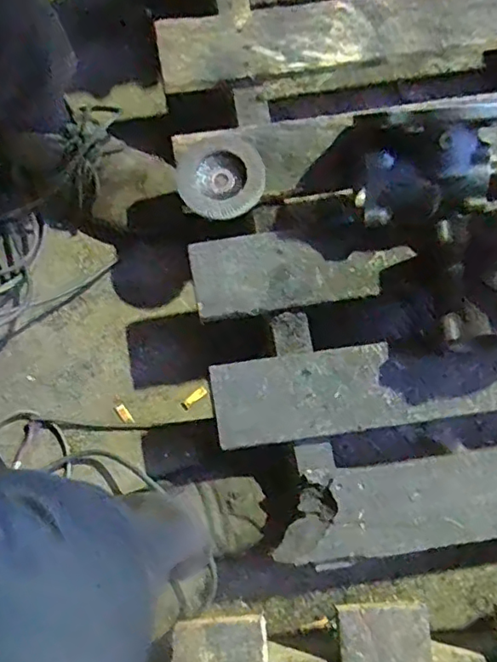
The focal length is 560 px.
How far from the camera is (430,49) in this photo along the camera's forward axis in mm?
696

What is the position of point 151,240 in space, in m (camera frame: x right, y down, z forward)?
(-0.127, -0.118, 0.751)

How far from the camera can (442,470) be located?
57.0 cm

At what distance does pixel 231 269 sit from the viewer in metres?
0.615

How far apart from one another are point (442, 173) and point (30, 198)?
1.658 ft

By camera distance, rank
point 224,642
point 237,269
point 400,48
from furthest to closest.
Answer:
point 400,48
point 237,269
point 224,642

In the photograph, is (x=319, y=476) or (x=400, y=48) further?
(x=400, y=48)

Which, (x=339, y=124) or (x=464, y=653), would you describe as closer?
(x=464, y=653)

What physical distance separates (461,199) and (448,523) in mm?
331

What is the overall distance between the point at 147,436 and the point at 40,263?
0.893 feet

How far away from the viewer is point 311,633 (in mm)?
632

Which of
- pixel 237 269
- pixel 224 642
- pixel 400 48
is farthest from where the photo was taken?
pixel 400 48

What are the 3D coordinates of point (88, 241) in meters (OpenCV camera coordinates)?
(-0.214, -0.118, 0.757)

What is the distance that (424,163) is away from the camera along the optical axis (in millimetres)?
573

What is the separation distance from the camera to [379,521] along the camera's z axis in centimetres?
55.5

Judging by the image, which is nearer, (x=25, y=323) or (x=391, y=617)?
(x=391, y=617)

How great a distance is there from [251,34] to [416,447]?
52.8 cm

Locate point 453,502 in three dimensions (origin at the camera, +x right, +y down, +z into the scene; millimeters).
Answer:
(208, 175, 562)

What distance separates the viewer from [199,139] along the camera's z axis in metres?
0.651

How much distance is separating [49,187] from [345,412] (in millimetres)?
472

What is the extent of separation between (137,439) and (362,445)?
277mm

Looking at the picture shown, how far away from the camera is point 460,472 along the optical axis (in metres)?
0.569

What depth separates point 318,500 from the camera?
0.565 metres
